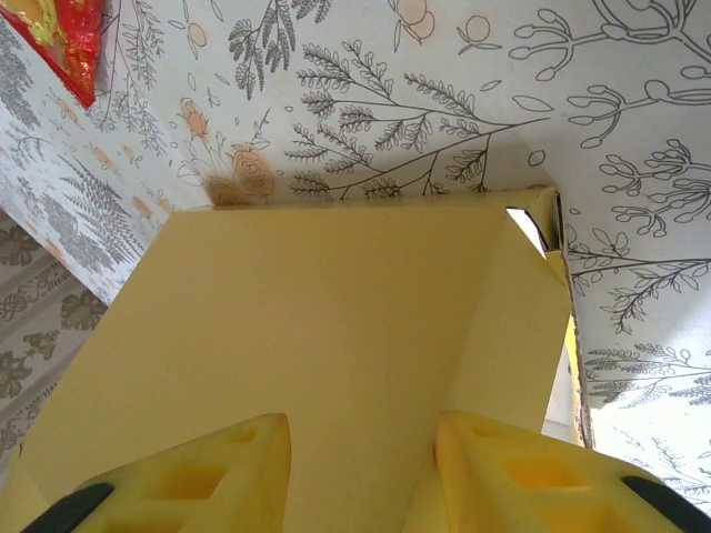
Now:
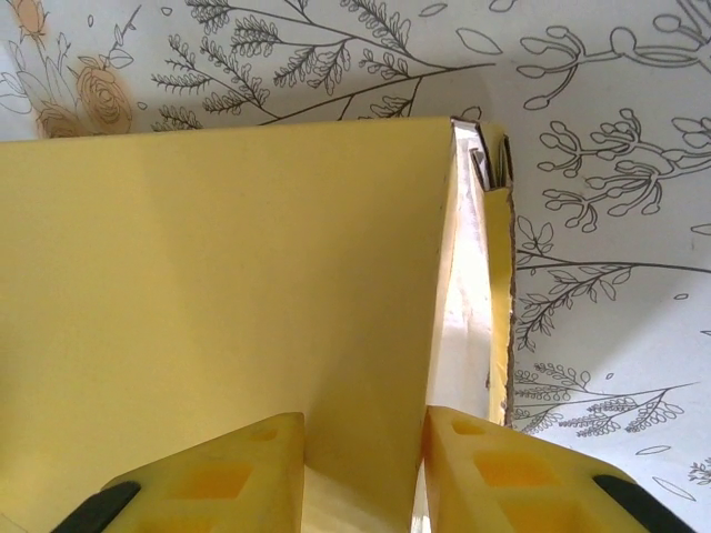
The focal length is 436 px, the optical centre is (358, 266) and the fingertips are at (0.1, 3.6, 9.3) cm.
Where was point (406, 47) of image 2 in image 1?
[474, 113]
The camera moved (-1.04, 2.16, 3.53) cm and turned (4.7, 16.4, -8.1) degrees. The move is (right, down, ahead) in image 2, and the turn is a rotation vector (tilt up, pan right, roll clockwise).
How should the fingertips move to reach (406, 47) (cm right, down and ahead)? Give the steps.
In image 1: (474, 113)
Lens distortion: small
With the camera's turn undone = (474, 113) rotated by (-4.7, -16.4, 8.1) degrees = (362, 165)
Parallax in y = 165 - 47 = 118 px
Pixels from centre = 165 - 266 = -101 px
Depth = (focal length * move down - pixels from centre * move ahead) / parallax = (436 * 2.16 - (-101) * 3.53) / 118 = (941.76 - (-356.53)) / 118 = 1298.29 / 118 = 11.0 cm
Right of the camera = (x - centre x) * depth / focal length = (406 - 358) * 11.0 / 436 = 1.2 cm
Down from the camera = (y - centre y) * depth / focal length = (47 - 266) * 11.0 / 436 = -5.5 cm
Offset = (right, down, depth) - fingertips = (1.2, -5.5, 11.0) - (0.1, 3.6, 9.3) = (1.1, -9.1, 1.7) cm
Is that point where the fingertips would close? no
